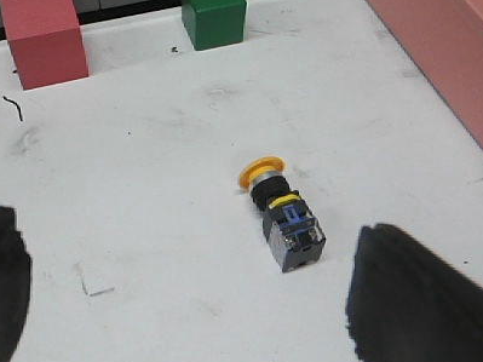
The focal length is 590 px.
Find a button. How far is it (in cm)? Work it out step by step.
Position in the image: (282, 212)
Edges: (256, 160), (307, 263)
Apparent size = sqrt((307 - 256)**2 + (263 - 160)**2) = 115 px
Actual size ~ 8.0 cm
Distance = focal length * actual size / apparent size = 590 * 8.0 / 115 = 41.0 cm
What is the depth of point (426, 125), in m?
0.501
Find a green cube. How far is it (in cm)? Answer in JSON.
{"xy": [212, 11], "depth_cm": 52.4}
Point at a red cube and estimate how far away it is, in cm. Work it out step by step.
Position in the image: (44, 34)
Edges: (8, 43), (79, 28)
Apparent size = sqrt((79 - 8)**2 + (43 - 28)**2) = 73 px
Actual size ~ 5.7 cm
Distance = focal length * actual size / apparent size = 590 * 5.7 / 73 = 46.1 cm
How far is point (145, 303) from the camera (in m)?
0.397
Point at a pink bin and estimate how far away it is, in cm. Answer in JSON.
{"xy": [475, 16], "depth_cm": 44.6}
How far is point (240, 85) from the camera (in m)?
0.529
